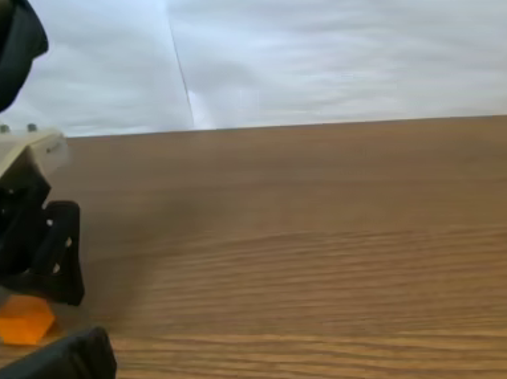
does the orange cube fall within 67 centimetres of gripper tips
yes
